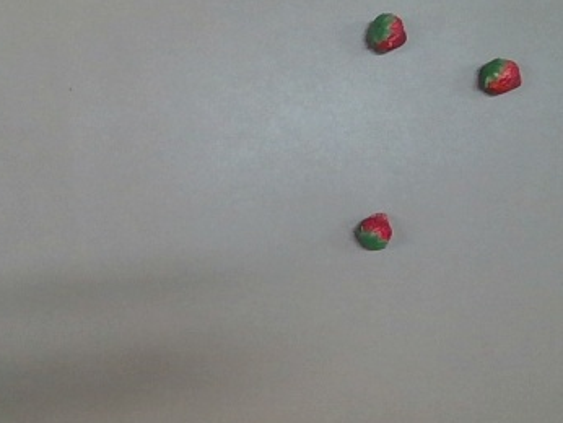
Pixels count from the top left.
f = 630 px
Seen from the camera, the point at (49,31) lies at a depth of 60.4 centimetres.
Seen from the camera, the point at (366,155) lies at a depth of 64.1 centimetres.
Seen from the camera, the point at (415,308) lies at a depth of 65.4 centimetres.
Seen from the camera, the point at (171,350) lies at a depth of 63.7 centimetres.
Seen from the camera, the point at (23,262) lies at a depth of 61.7 centimetres.
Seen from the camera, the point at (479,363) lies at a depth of 66.3 centimetres.
